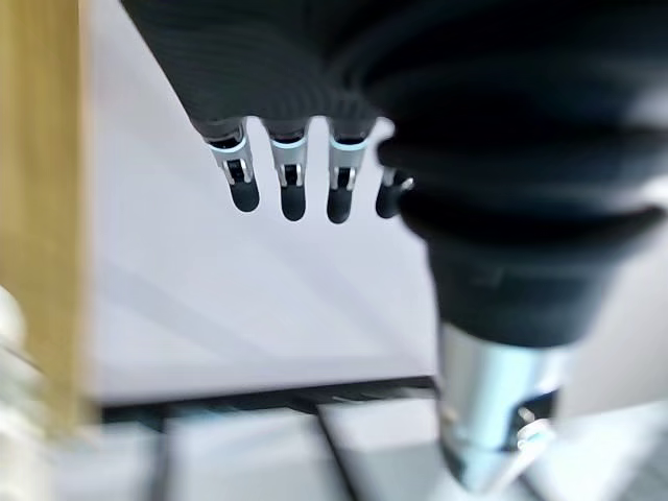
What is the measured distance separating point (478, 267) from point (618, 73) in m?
0.03

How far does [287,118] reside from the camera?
79 millimetres

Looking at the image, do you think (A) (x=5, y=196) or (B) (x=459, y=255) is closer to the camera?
(B) (x=459, y=255)

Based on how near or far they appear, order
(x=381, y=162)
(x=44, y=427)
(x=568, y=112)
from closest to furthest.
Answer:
(x=568, y=112) < (x=381, y=162) < (x=44, y=427)

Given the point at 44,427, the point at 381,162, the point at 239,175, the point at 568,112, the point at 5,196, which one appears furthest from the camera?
the point at 44,427

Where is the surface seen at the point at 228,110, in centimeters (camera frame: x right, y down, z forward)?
(-2.8, -3.9, 8.0)

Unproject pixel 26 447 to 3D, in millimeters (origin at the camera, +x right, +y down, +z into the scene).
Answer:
(-267, 150, 272)

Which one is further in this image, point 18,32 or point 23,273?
point 23,273

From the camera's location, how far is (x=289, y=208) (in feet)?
0.65

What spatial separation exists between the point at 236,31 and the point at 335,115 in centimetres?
2.5

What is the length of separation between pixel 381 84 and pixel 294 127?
0.149ft

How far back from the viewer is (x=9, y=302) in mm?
233

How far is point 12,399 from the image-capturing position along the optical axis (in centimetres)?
25.7

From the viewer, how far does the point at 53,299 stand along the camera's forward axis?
0.800 ft

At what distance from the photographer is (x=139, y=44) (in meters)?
0.26

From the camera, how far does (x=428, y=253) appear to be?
6.2 centimetres

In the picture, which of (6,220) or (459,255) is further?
(6,220)

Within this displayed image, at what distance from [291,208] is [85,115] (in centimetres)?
20.3

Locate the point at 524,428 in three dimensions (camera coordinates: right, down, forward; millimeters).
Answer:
(38, 33, 67)

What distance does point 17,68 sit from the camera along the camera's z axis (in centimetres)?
18.5

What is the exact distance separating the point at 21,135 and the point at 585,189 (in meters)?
0.29

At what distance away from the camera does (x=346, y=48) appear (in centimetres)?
4.8

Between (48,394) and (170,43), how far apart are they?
0.33 metres
